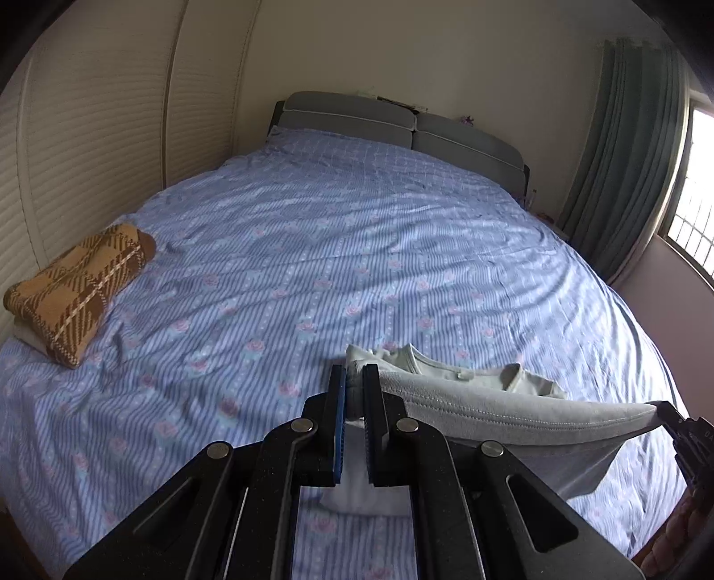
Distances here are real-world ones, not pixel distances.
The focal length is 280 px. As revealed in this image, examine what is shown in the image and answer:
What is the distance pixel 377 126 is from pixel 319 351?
171.2cm

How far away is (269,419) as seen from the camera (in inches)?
9.08

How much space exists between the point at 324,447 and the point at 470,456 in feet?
0.140

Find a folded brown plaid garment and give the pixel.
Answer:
(80, 289)

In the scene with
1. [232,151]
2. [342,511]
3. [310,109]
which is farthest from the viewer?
[232,151]

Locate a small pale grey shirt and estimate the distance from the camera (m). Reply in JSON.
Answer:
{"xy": [491, 411], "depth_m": 0.117}

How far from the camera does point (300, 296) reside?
35.6 centimetres

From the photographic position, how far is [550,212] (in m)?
1.950

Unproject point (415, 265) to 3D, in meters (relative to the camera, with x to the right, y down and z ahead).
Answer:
(0.109, -0.066, 0.470)

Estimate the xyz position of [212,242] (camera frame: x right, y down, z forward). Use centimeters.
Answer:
(-24.7, -10.6, 42.6)

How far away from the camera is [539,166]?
1730 millimetres

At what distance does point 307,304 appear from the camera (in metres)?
0.350

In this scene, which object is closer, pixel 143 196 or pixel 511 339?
pixel 511 339

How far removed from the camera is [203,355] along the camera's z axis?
10.42 inches

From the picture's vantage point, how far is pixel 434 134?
5.043ft

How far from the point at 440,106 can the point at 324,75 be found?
0.894 meters

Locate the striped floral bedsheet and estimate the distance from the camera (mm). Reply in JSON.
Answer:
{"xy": [357, 249], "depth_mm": 488}

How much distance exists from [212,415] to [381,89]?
85.45 inches

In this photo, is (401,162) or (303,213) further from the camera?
(401,162)

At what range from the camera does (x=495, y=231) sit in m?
0.782
